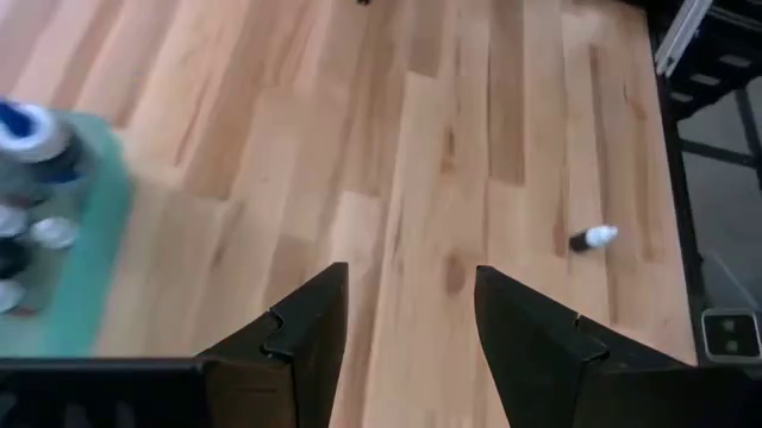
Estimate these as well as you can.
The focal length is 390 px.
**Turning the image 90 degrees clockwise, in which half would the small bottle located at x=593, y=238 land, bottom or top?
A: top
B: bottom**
B

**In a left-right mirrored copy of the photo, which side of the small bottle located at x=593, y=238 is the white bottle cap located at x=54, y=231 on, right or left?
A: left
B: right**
B

